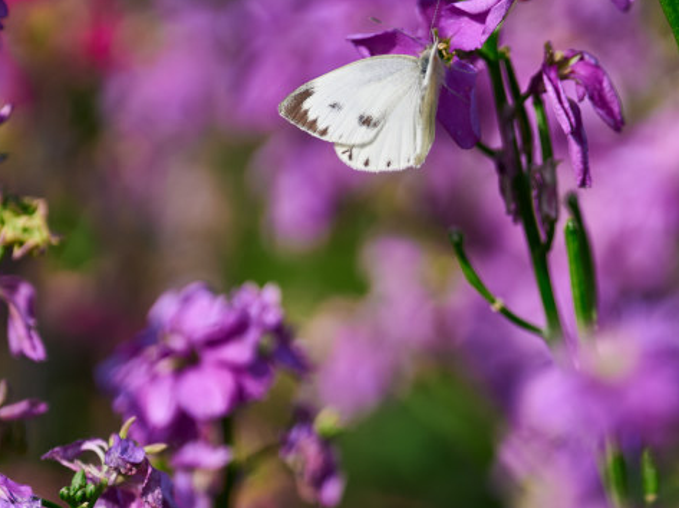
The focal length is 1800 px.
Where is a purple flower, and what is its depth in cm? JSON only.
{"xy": [201, 358], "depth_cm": 35.6}
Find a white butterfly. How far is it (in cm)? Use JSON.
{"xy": [373, 109], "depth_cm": 33.3}
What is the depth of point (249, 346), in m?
0.35
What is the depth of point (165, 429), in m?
0.35
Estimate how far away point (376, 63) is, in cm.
33.1
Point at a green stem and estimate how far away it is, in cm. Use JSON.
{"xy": [523, 194], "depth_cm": 33.3}
